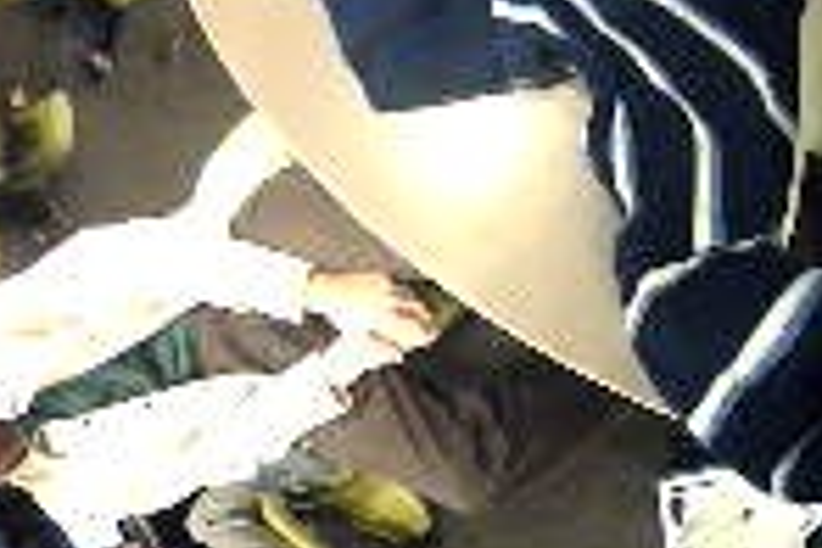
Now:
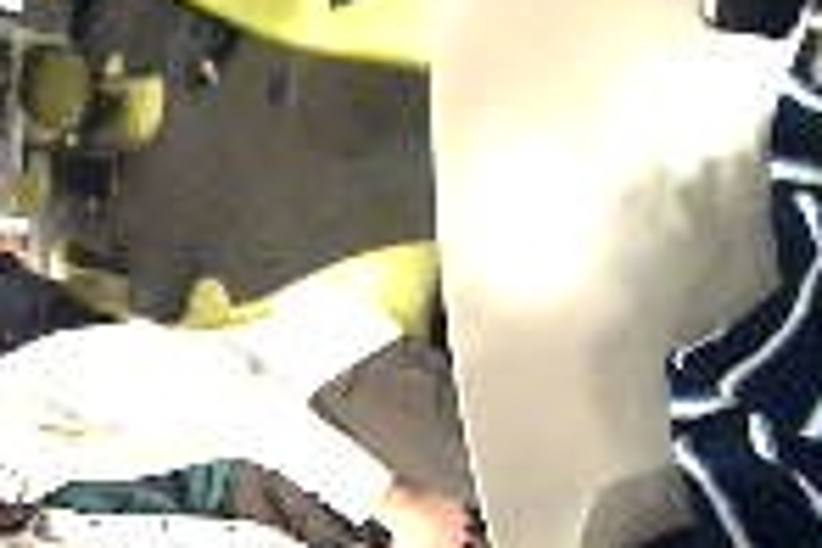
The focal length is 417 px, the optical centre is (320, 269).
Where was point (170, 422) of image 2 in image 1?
[119, 294]
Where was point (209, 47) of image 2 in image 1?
[94, 41]
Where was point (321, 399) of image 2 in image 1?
[236, 226]
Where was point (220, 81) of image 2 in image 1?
[113, 66]
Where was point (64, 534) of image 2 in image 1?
[65, 446]
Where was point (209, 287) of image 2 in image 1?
hidden
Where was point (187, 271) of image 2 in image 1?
hidden
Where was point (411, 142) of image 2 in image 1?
hidden
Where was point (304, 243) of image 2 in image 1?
hidden
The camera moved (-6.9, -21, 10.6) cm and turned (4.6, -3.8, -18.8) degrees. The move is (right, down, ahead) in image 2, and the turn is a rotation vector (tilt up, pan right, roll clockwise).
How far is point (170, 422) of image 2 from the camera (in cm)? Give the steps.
Same point in image 1: (119, 294)
Lens distortion: too large to triangulate
Depth by eye ≈ 49.8 cm
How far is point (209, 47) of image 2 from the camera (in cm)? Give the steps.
Same point in image 1: (94, 41)
Lens distortion: too large to triangulate
Depth by eye ≈ 175.8 cm
